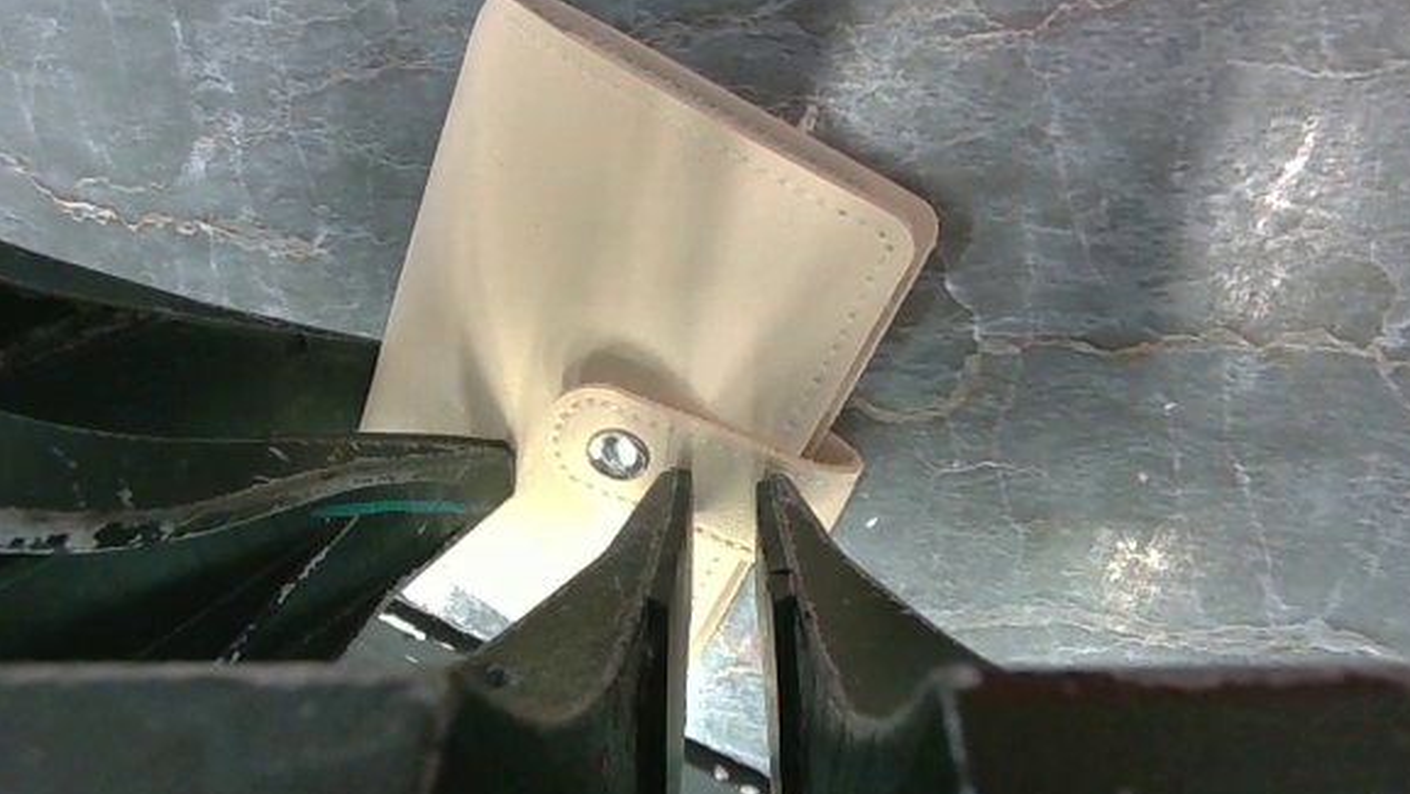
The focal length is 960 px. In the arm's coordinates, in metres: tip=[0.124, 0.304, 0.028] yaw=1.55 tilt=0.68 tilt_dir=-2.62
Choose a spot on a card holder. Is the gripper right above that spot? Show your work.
Card holder: at (636, 245)
Where the gripper would land: (726, 491)
Offset right in the image ≈ -0.013 m
Offset up in the image ≈ 0.039 m
Image right, in the arm's axes = (cos(yaw), sin(yaw)) = (cos(1.55), sin(1.55)) = (0.021, 1.000)
Image up, in the arm's axes = (-sin(yaw), cos(yaw)) = (-1.000, 0.021)
Move = offset right × image right + offset up × image up = -0.013 × (0.021, 1.000) + 0.039 × (-1.000, 0.021) = (-0.039, -0.012) m
Target = tip + move = (0.124, 0.304) + (-0.039, -0.012) = (0.085, 0.292) m
Distance to move = √((-0.039)² + (-0.012)²) = 0.041 m
Lined up (within 0.02 m)? 0.041 ≥ 0.02, so no
